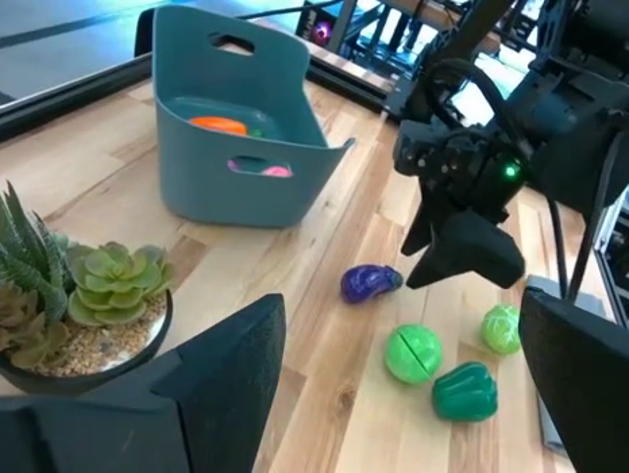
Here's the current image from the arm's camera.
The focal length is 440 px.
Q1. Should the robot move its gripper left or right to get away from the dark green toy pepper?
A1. left

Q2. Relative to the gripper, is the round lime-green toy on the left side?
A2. no

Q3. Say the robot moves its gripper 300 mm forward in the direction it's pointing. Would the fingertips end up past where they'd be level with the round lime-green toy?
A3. yes

